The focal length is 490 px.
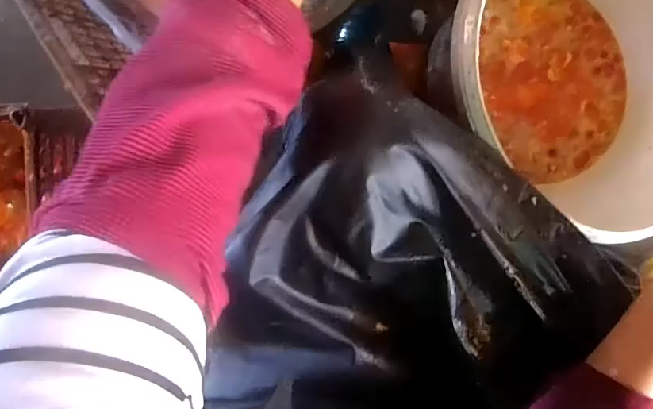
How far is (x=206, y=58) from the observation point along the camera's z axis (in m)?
0.234

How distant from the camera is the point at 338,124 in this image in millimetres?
304

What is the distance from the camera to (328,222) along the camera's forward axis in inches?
12.13

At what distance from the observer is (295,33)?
286 millimetres

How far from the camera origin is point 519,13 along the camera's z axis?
0.560 m

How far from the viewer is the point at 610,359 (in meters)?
0.290

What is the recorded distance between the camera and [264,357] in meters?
0.341

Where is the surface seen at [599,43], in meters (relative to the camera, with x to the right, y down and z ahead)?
(0.365, -0.217, 0.556)

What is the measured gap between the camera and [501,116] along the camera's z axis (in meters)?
0.581

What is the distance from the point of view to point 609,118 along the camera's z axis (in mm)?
576
